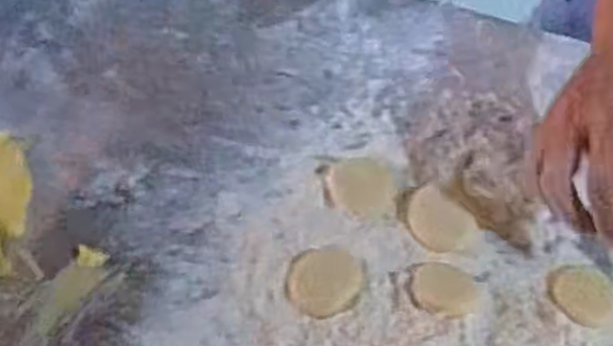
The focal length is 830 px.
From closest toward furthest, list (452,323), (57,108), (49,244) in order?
1. (452,323)
2. (49,244)
3. (57,108)

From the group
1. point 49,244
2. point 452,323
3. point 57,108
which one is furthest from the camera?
point 57,108

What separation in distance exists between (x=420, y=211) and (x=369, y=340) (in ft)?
0.382

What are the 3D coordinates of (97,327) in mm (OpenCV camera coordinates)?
(-138, 103, 561)

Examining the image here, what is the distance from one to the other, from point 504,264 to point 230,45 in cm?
28.1

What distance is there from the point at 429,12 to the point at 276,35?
136 mm

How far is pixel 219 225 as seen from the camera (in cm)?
60.3

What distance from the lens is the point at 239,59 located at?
2.226 feet

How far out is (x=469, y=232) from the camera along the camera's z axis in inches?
23.45

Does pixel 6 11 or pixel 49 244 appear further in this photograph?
pixel 6 11

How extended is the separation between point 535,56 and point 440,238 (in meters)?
0.194

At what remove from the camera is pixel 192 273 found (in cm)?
58.3

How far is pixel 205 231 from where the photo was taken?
23.62 inches

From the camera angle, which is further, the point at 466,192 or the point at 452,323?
the point at 466,192

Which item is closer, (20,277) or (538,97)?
(20,277)

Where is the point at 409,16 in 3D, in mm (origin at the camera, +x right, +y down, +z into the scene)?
(90, -133, 717)

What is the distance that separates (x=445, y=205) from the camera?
607 millimetres

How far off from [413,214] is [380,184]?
0.035 meters

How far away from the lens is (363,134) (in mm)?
644

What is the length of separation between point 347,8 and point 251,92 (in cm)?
12.3

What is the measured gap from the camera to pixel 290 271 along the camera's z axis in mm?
575

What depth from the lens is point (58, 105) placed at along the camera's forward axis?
65.0 cm

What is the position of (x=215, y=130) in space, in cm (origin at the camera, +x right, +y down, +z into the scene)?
(-6.8, -3.1, 64.6)
